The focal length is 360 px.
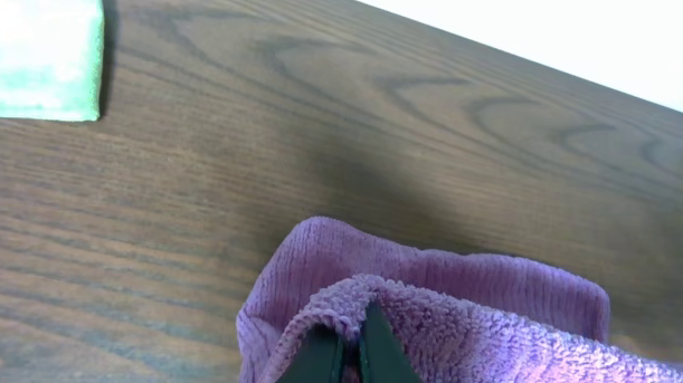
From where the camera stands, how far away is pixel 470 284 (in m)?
0.26

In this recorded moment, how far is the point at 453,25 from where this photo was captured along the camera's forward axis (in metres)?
0.42

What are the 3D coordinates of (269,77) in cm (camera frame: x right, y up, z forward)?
(-5.9, 9.5, 30.4)

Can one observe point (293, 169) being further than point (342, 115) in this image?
No

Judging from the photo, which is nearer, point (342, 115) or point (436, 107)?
point (342, 115)

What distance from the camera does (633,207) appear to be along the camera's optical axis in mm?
374

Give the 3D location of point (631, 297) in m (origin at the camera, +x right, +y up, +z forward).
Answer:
(0.267, -0.098, 0.325)

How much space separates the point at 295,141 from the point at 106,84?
0.14 metres

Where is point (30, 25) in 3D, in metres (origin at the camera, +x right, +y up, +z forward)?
(-0.201, 0.108, 0.237)

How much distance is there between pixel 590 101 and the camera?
0.43 m

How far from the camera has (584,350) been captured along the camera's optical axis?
0.15 m

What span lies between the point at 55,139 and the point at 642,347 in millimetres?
483

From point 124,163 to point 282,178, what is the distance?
105mm

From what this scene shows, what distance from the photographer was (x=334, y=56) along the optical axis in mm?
334

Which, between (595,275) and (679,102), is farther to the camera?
(679,102)

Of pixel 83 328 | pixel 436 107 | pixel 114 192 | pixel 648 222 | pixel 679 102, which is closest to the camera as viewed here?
pixel 83 328

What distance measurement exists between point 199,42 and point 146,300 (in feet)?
0.67

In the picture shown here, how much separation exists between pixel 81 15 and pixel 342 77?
0.20 m

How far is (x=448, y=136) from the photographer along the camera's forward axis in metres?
0.34

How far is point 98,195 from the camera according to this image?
231 millimetres

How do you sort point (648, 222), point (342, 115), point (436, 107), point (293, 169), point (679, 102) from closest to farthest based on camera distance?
point (293, 169), point (342, 115), point (436, 107), point (648, 222), point (679, 102)

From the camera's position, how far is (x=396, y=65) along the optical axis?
1.157 ft

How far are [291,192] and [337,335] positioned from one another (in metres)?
0.20
